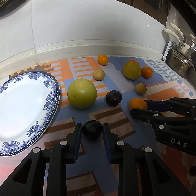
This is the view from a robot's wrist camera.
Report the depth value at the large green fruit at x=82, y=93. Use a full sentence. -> From the viewpoint of this photo, the large green fruit at x=82, y=93 is 134mm away.
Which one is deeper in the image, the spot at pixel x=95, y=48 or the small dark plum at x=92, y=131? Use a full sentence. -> Of the small dark plum at x=92, y=131 and the spot at pixel x=95, y=48, the camera is farther from the spot at pixel x=95, y=48.
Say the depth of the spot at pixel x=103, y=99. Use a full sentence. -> The depth of the spot at pixel x=103, y=99 is 179mm.
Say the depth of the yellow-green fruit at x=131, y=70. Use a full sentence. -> In this image, the depth of the yellow-green fruit at x=131, y=70 is roughly 212mm.
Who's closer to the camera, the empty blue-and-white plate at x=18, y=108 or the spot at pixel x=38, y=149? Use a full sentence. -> Looking at the empty blue-and-white plate at x=18, y=108 and the spot at pixel x=38, y=149, the camera sits closer to the spot at pixel x=38, y=149.
